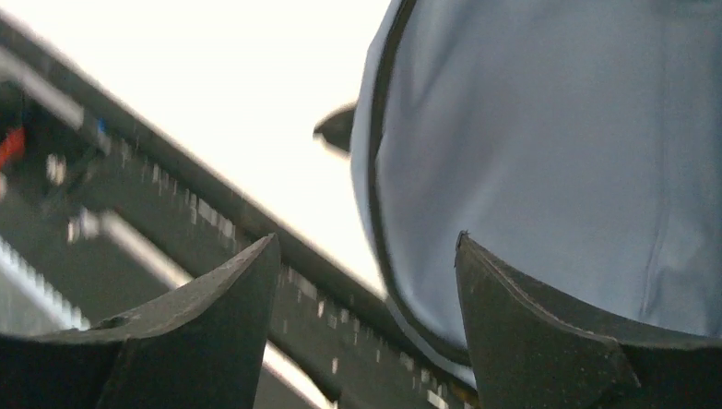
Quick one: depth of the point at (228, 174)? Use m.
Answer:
0.321
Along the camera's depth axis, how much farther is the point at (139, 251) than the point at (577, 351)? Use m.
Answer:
0.249
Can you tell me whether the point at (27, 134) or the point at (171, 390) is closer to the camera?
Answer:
point at (171, 390)
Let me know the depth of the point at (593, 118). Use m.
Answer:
0.242
